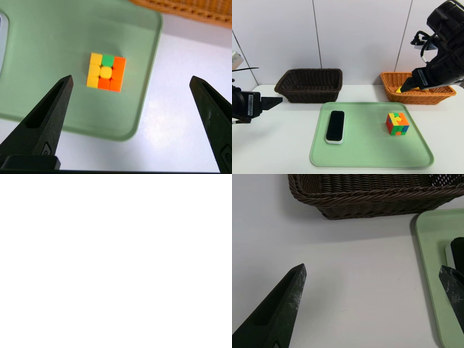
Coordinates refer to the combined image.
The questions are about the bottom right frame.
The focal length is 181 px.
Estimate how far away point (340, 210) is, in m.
0.310
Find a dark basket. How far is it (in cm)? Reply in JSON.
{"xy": [376, 193], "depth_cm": 25.9}
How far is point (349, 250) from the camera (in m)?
0.337
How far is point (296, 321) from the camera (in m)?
0.296
